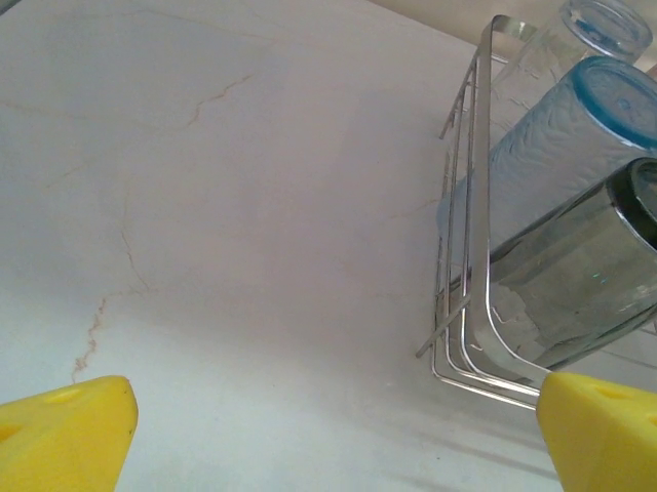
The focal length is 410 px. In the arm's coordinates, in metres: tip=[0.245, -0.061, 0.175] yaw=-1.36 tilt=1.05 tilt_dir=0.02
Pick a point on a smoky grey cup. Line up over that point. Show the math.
Smoky grey cup: pixel (575, 277)
Going straight down, the gripper lands at: (248, 457)
Error right in the picture ≈ 0.124 m
Error up in the picture ≈ 0.064 m
Picture right, in the arm's axes = (cos(yaw), sin(yaw)) = (cos(-1.36), sin(-1.36)) = (0.209, -0.978)
Picture up, in the arm's axes = (-sin(yaw), cos(yaw)) = (0.978, 0.209)
Move = error right × picture right + error up × picture up = 0.124 × (0.209, -0.978) + 0.064 × (0.978, 0.209) = (0.089, -0.108) m
Goal = tip + move = (0.245, -0.061) + (0.089, -0.108) = (0.334, -0.169) m
Length of the move = √(0.089² + (-0.108)²) = 0.140 m
Lined up already (within 0.02 m)? 0.140 ≥ 0.02, so no
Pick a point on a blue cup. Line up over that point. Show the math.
Blue cup: pixel (554, 145)
Going straight down, the gripper lands at: (248, 457)
Error right in the picture ≈ 0.134 m
Error up in the picture ≈ 0.142 m
Picture right, in the arm's axes = (cos(yaw), sin(yaw)) = (cos(-1.36), sin(-1.36)) = (0.209, -0.978)
Picture up, in the arm's axes = (-sin(yaw), cos(yaw)) = (0.978, 0.209)
Move = error right × picture right + error up × picture up = 0.134 × (0.209, -0.978) + 0.142 × (0.978, 0.209) = (0.167, -0.101) m
Goal = tip + move = (0.245, -0.061) + (0.167, -0.101) = (0.412, -0.162) m
Length of the move = √(0.167² + (-0.101)²) = 0.195 m
Lined up already (within 0.02 m)? 0.195 ≥ 0.02, so no
